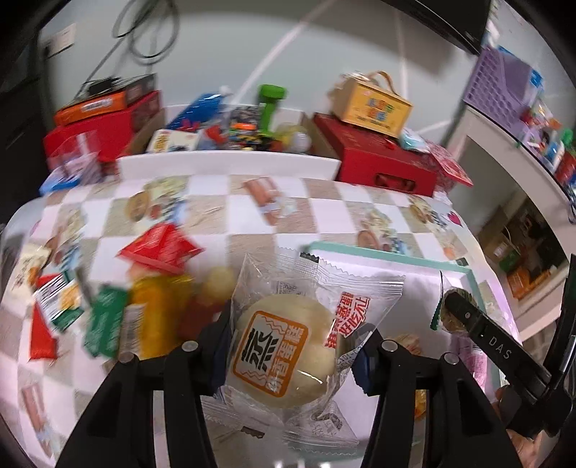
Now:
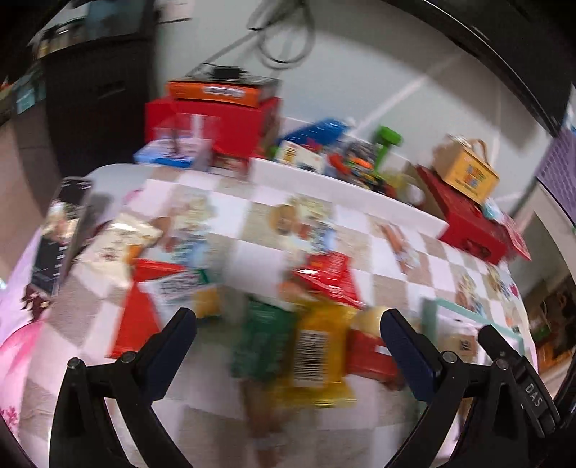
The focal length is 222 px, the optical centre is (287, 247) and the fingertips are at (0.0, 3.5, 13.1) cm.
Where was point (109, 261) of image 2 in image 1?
[20, 286]
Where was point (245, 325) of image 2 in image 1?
[93, 310]
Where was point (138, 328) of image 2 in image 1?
[39, 333]
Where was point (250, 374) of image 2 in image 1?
[100, 353]
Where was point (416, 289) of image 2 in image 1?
[290, 240]
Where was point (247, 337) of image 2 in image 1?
[94, 321]
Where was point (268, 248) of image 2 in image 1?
[123, 237]
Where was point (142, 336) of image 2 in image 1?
[41, 338]
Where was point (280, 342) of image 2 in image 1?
[117, 320]
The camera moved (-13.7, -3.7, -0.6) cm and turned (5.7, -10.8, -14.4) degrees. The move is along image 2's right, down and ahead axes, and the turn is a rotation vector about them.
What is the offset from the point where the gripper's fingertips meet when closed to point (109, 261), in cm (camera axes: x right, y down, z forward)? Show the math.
Same point in image 1: (20, 286)
Lens distortion: too large to triangulate
Depth ≈ 18.6 cm
Right of the camera ≈ -19.5 cm
Down from the camera ≈ 1.5 cm
From the fingertips = (right, down, depth) - fingertips = (-19.5, 1.5, 18.6) - (0.0, 3.5, 13.1) = (-19.5, -2.0, 5.5) cm
Is that point where the fingertips would close? no
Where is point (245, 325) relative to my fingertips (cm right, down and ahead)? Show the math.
Same point in image 1: (93, 310)
Lens distortion: too large to triangulate
Depth ≈ 18.6 cm
Right of the camera ≈ -3.7 cm
Down from the camera ≈ 6.9 cm
From the fingertips = (right, down, depth) - fingertips = (-3.7, 6.9, 18.6) - (0.0, 3.5, 13.1) = (-3.7, 3.4, 5.5) cm
Is that point where the fingertips would close? no
